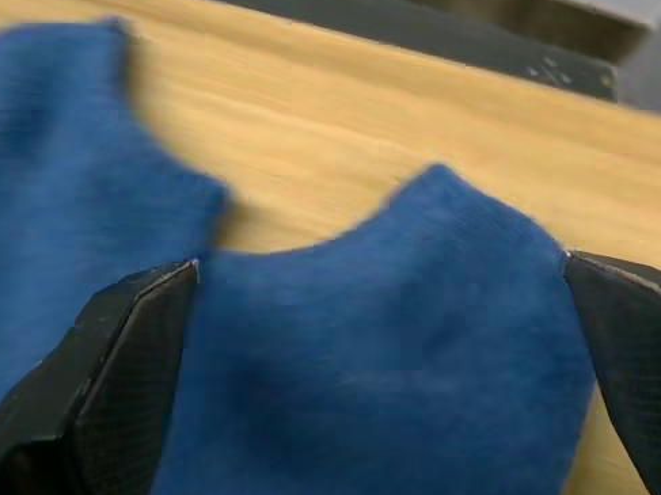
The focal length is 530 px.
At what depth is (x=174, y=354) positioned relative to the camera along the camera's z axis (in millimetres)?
89

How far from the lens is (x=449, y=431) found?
0.358 ft

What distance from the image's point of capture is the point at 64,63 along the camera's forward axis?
0.467ft

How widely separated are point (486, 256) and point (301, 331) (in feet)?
0.151

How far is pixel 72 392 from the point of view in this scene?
62 millimetres

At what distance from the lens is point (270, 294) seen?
11.9cm

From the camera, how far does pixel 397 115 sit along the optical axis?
0.143 meters

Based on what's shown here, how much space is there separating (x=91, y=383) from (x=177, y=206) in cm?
6.9

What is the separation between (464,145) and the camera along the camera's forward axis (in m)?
0.140

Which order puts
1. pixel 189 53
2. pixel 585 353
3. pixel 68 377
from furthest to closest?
1. pixel 189 53
2. pixel 585 353
3. pixel 68 377

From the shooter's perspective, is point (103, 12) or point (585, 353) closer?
point (585, 353)

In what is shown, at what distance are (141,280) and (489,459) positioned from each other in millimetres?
75

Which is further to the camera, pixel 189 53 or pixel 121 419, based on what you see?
pixel 189 53

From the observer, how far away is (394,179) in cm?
13.5

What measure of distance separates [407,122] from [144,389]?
0.097m

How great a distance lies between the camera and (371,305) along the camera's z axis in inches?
4.68

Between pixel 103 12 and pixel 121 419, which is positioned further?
pixel 103 12

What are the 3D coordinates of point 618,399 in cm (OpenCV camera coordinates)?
(4.7, 2.5, 8.6)

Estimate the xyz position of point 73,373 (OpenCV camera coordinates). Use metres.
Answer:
(-0.031, 0.015, 0.064)

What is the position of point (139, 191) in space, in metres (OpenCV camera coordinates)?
(-0.046, -0.014, 0.127)

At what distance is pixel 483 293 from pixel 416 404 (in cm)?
2.9

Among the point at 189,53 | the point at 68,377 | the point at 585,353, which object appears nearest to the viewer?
the point at 68,377
